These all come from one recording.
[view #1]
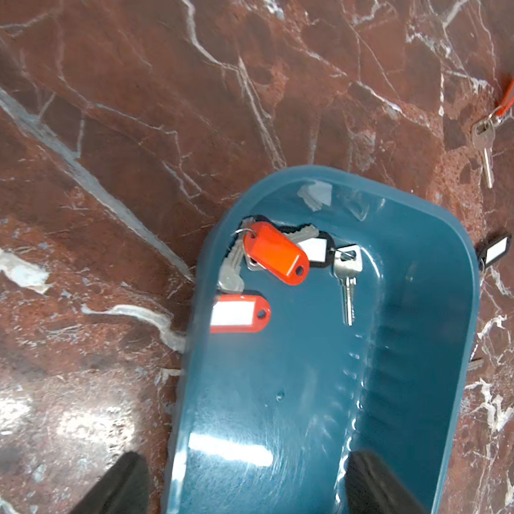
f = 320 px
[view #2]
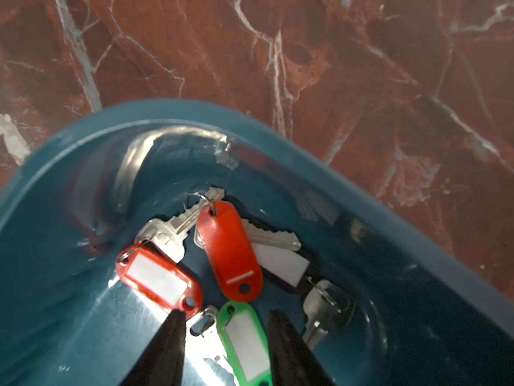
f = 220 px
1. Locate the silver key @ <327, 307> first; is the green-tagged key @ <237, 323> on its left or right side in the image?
Left
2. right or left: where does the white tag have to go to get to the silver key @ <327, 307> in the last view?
Right
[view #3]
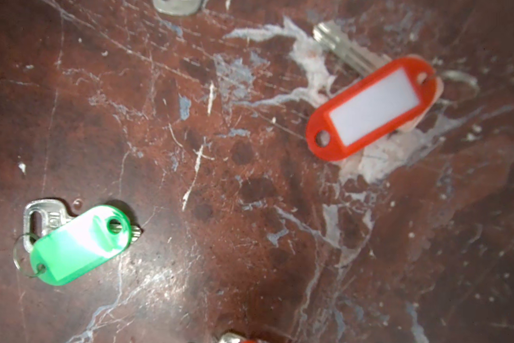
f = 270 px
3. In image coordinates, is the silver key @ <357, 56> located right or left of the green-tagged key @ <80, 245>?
Right
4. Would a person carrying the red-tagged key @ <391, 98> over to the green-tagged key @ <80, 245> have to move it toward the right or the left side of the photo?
Left
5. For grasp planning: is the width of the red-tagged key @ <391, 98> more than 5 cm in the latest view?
No
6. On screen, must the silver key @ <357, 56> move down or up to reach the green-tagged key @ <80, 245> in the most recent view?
Down
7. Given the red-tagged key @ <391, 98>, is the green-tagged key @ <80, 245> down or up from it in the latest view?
Down
